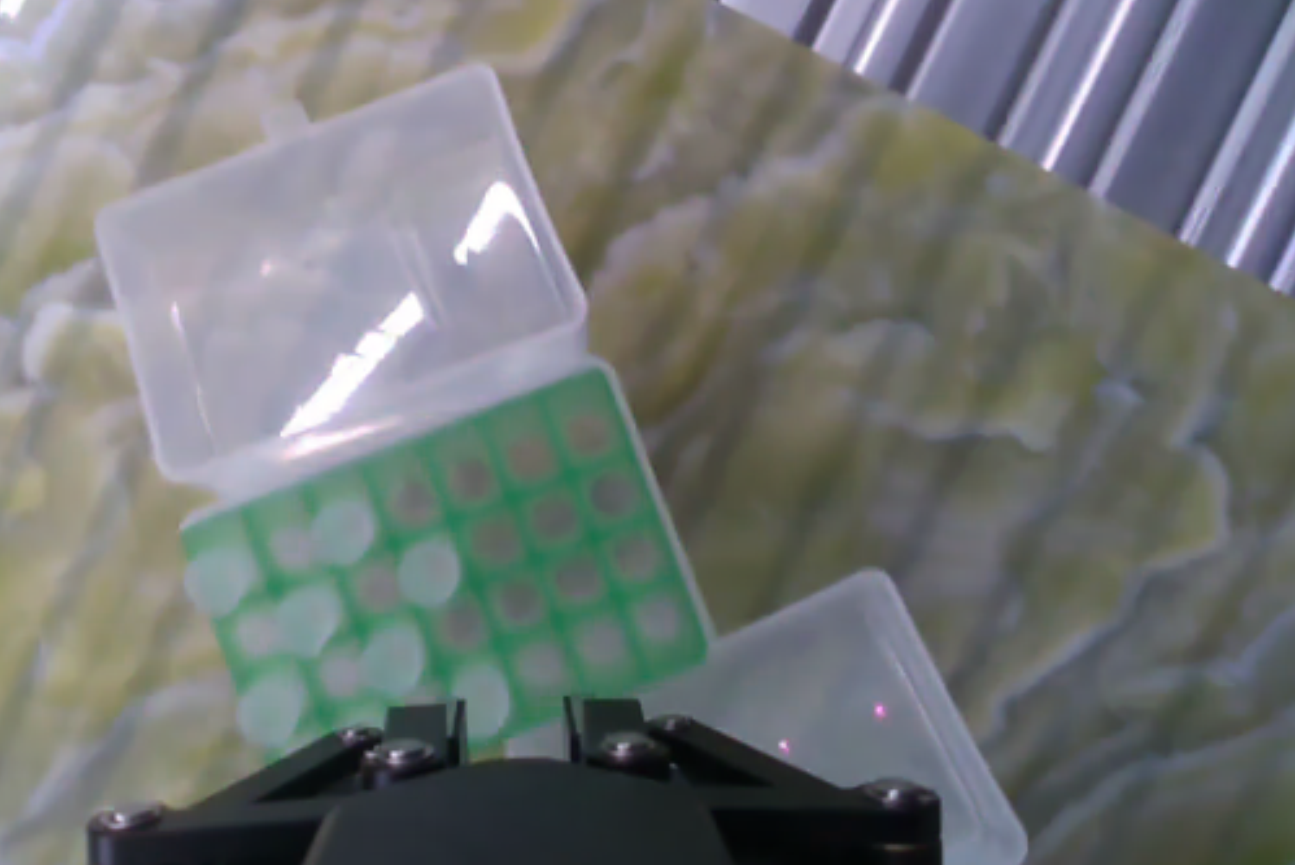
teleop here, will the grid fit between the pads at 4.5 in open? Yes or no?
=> Yes
